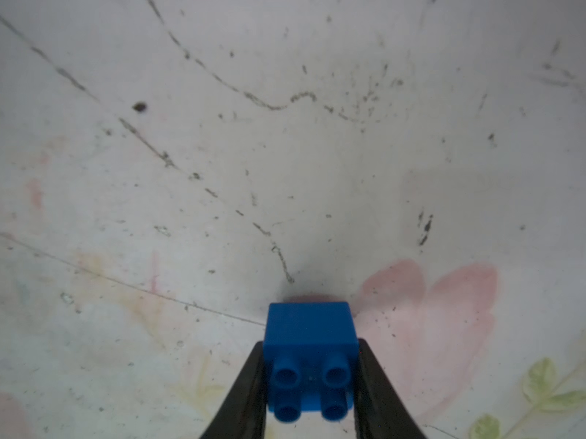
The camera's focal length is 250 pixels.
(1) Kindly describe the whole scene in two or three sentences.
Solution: A dark gripper at the bottom of the view holds a blue toy brick with round studs. Behind it is a worn, whitish surface marked with dark scratches, specks and faint yellowish and reddish smudges. Faded pink shapes and green leaves decorate the lower right part of the surface.
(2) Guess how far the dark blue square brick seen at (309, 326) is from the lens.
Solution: 8.8 cm
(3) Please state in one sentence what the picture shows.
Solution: The picture shows a blue toy brick with round studs between the dark fingers of a gripper, in front of a scratched, whitish surface with faded painted decoration.
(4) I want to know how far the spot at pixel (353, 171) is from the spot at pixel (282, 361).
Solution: 6.4 cm
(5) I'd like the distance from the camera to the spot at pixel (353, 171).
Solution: 8.8 cm
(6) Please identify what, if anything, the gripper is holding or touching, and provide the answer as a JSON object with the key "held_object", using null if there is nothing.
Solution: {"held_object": "blue toy brick"}
